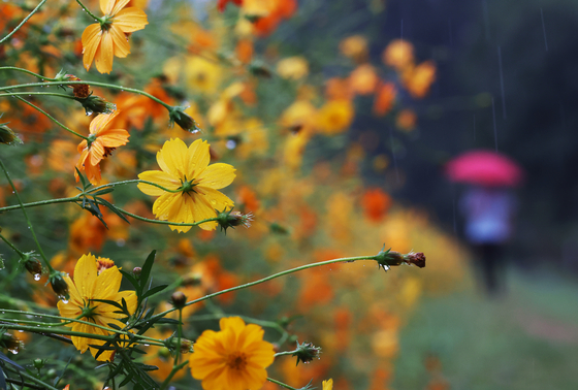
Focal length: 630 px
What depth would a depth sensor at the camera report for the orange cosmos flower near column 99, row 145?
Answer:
327 mm
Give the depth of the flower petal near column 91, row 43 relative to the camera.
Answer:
343 mm
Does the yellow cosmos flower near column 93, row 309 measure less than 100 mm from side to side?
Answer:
Yes
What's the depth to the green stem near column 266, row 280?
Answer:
299 mm
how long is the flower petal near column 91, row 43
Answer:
25 mm
